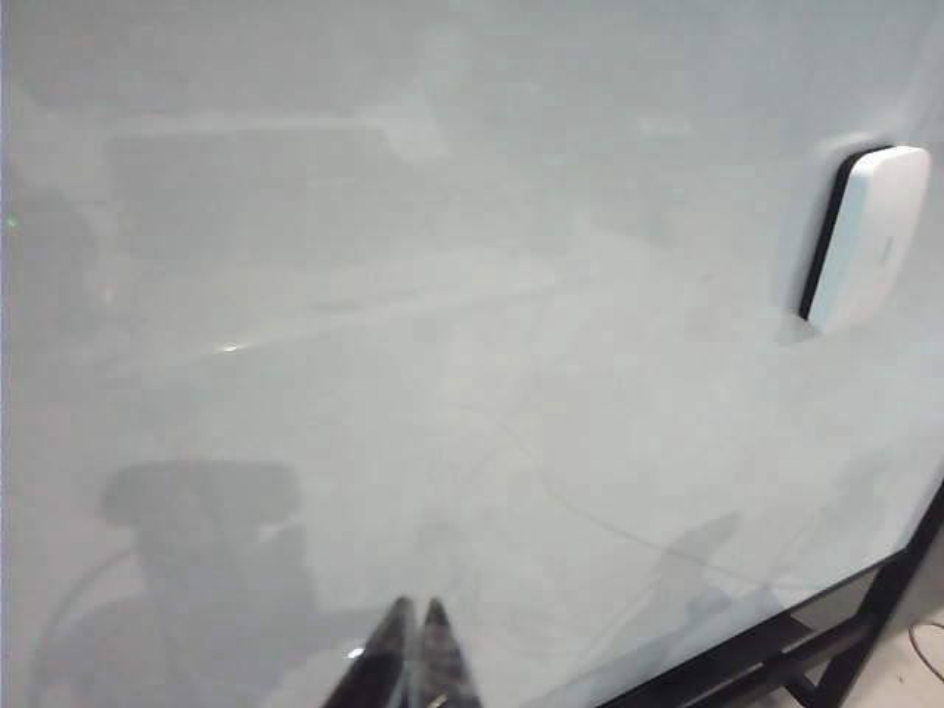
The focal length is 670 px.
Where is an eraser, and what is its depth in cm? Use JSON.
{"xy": [870, 238], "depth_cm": 45.8}
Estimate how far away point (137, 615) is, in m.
0.333
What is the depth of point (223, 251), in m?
0.271
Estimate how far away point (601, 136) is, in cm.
32.3
